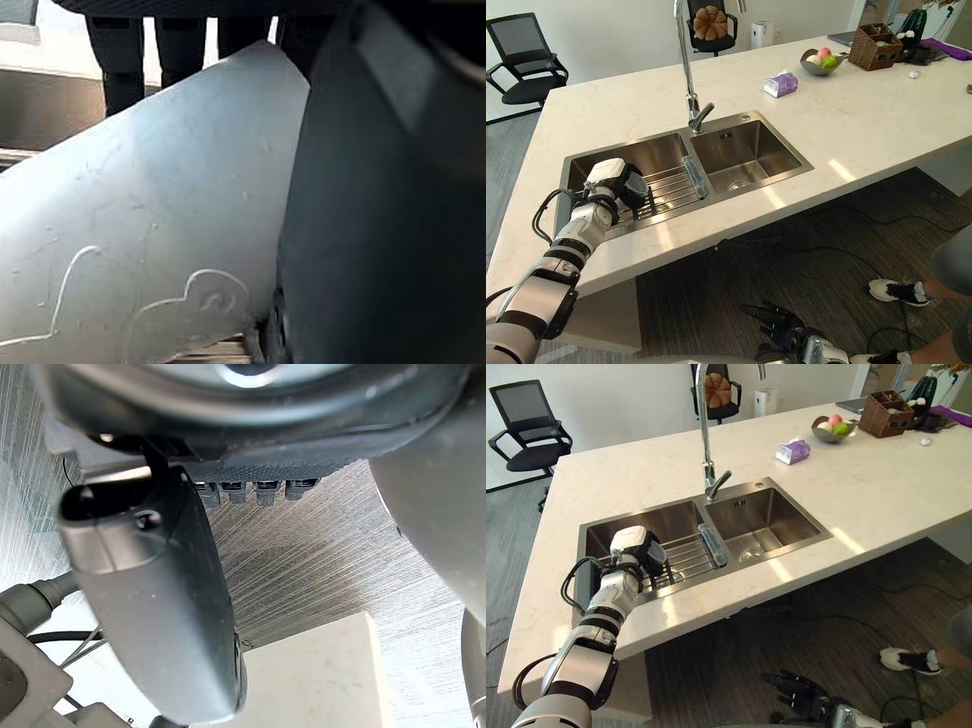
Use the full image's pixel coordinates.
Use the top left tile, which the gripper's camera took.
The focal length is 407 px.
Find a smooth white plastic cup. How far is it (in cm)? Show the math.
Pixel: (107, 223)
Edge pixels: (76, 135), (187, 351)
Span in the image = √((187 - 76)² + (351 - 135)²) = 243 px
True span ≈ 5.9 cm
Distance = focal length · true span / span in the image = 407 · 5.9 / 243 = 9.9 cm
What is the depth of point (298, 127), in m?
0.085
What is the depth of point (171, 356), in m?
0.100
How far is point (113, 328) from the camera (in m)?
0.095
